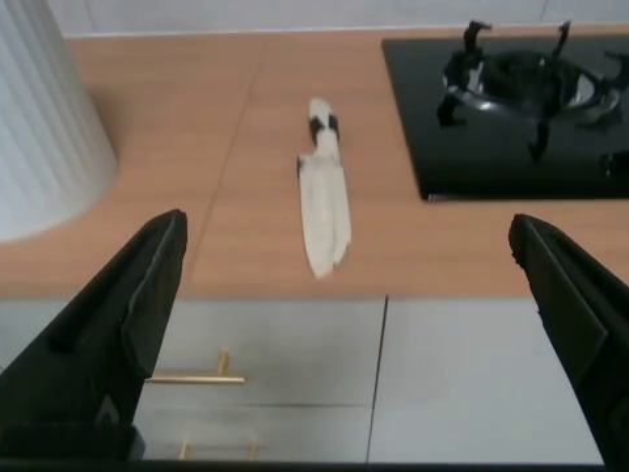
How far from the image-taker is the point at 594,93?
0.525 meters

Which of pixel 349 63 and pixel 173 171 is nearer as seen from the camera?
pixel 173 171

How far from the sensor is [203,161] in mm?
448

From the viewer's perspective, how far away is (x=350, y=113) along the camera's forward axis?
517mm

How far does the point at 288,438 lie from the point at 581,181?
0.485 m

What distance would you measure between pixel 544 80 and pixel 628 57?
20.2cm

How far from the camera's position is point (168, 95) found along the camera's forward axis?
0.566 metres

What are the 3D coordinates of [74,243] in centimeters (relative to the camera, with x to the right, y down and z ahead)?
(-20.4, 0.6, 36.3)

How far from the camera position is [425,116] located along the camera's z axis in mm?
505

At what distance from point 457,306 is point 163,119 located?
395 millimetres

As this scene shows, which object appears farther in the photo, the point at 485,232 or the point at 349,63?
the point at 349,63

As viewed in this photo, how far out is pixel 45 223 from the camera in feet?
1.184

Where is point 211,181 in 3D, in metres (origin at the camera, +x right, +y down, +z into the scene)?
(-0.101, -0.053, 0.422)

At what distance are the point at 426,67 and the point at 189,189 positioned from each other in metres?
0.391

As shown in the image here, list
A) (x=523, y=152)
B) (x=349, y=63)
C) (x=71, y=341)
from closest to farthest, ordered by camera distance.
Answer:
(x=71, y=341) → (x=523, y=152) → (x=349, y=63)

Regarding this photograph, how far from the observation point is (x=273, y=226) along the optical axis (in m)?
0.372

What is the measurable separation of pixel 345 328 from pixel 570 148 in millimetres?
308

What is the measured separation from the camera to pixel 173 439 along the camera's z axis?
593mm

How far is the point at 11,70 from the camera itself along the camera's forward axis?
29.9 centimetres

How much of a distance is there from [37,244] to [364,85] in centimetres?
42.5

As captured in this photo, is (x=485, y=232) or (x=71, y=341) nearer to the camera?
(x=71, y=341)

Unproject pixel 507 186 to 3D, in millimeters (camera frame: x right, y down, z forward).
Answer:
(184, -47, 404)

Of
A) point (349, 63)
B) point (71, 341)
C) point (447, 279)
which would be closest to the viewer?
point (71, 341)
